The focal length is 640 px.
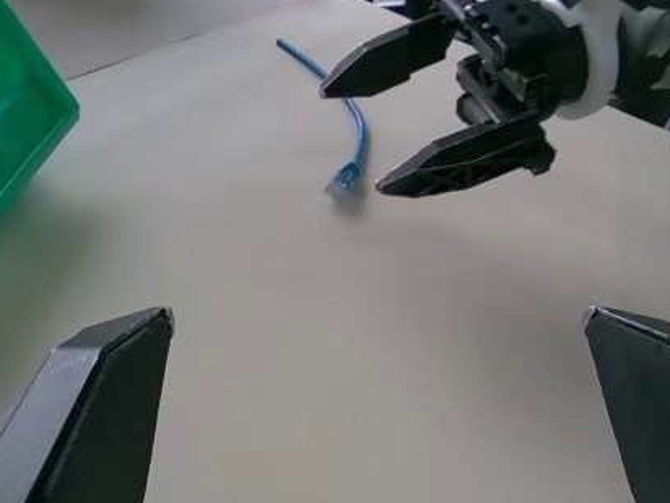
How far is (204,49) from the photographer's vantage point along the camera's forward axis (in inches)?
18.25

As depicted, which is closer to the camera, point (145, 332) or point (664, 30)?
point (145, 332)

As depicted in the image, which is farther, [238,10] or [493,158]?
[238,10]

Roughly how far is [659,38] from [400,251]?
0.507 feet

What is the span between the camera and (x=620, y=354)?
9.4 cm

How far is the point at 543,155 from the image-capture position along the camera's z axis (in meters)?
0.298

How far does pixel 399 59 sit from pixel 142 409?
0.899 ft

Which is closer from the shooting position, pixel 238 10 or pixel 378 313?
pixel 378 313

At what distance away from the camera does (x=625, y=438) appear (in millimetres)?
91

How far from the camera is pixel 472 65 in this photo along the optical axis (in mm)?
322

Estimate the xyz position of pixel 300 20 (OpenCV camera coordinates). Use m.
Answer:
(-0.031, -0.203, 0.578)

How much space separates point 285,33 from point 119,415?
503 mm

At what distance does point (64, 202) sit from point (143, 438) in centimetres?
22.4

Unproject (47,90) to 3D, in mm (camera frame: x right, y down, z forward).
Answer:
(-125, -70, 282)

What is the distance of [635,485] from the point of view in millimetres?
90

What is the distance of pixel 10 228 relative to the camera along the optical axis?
262mm

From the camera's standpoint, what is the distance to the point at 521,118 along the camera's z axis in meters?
0.290

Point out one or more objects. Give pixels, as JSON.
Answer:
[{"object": "blue cable", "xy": [361, 150]}]
